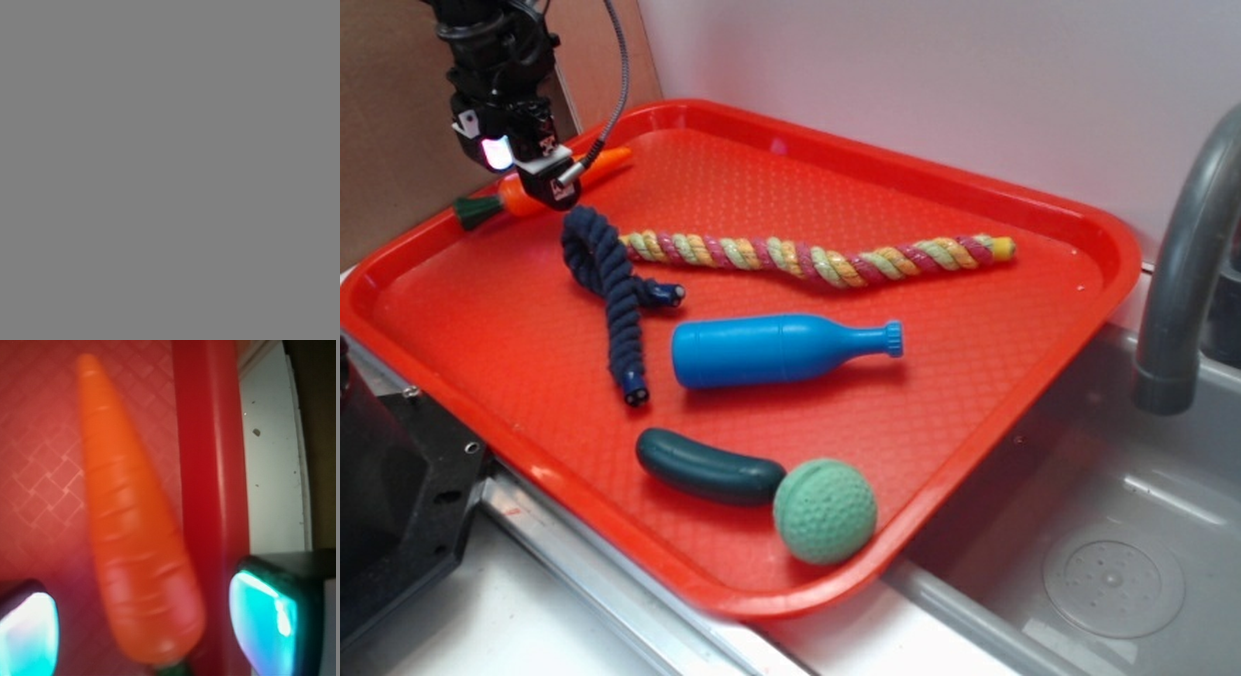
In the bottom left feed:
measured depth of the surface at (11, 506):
76 mm
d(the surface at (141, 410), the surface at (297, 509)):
79 mm
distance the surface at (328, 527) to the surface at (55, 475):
114 mm
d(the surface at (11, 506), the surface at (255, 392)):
111 mm
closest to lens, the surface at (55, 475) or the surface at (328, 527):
The surface at (55, 475)
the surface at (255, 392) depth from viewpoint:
103 mm
